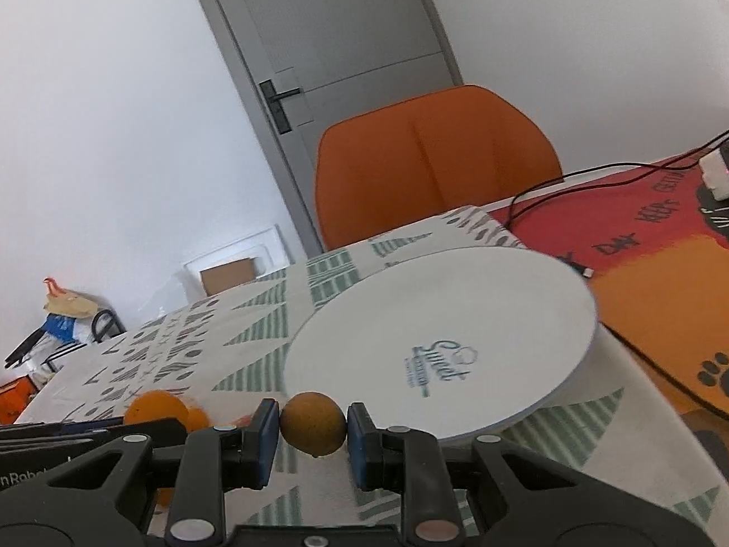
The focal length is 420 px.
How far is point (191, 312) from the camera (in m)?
0.572
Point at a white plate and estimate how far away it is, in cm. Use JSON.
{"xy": [454, 343], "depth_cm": 28.2}
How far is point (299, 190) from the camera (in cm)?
169.1
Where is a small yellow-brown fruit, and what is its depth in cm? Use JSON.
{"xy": [311, 421], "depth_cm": 12.4}
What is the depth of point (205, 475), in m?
0.073
